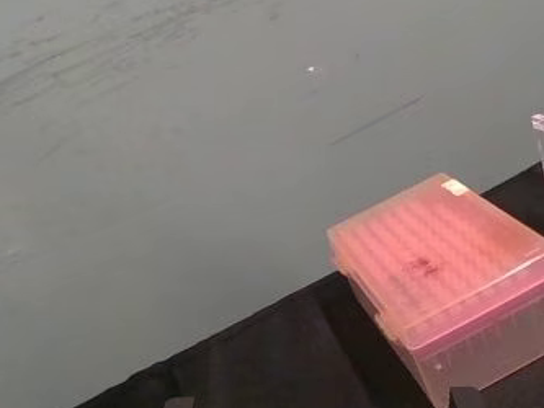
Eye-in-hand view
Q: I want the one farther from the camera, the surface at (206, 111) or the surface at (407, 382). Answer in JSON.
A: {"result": "surface at (206, 111)"}
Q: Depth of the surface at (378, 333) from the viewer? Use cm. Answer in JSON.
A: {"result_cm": 37}
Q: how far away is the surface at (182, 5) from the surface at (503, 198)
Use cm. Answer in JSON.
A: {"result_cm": 36}
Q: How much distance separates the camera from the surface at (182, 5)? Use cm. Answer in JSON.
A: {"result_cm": 62}
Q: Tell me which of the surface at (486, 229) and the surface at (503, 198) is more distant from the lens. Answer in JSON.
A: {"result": "surface at (503, 198)"}
